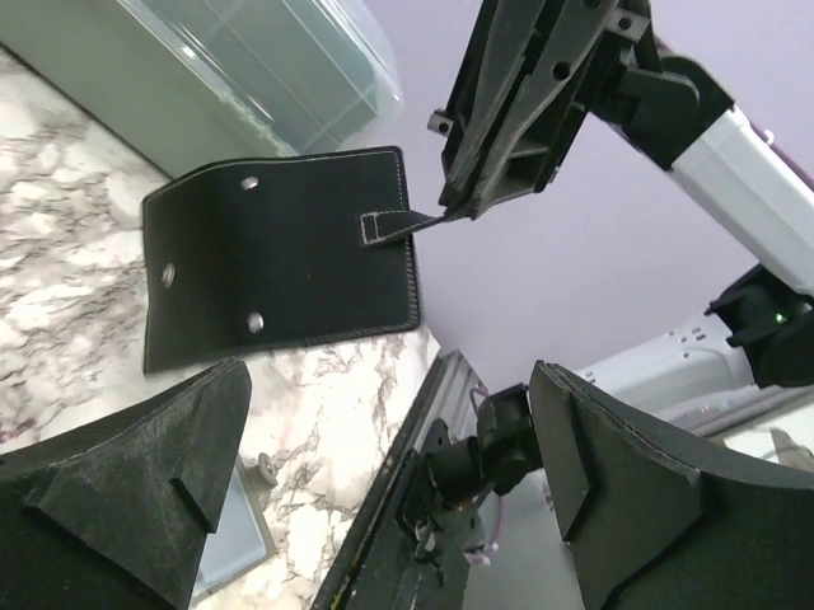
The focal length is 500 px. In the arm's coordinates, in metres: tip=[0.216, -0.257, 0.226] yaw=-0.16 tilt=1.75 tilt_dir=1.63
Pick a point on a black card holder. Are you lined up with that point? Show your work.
Black card holder: at (258, 263)
Where the gripper would land if lowered vertically: (26, 601)
Error right in the picture ≈ -0.031 m, ignoring height (the point only appears right of the landing spot because of the viewpoint)
Error up in the picture ≈ 0.092 m
Picture right, in the arm's axes = (cos(yaw), sin(yaw)) = (cos(-0.16), sin(-0.16)) = (0.987, -0.159)
Picture up, in the arm's axes = (-sin(yaw), cos(yaw)) = (0.159, 0.987)
Move = error right × picture right + error up × picture up = -0.031 × (0.987, -0.159) + 0.092 × (0.159, 0.987) = (-0.016, 0.096) m
Goal = tip + move = (0.216, -0.257) + (-0.016, 0.096) = (0.200, -0.161) m
Distance to move = √((-0.016)² + 0.096²) = 0.097 m
Lined up (within 0.02 m)? 0.097 ≥ 0.02, so no
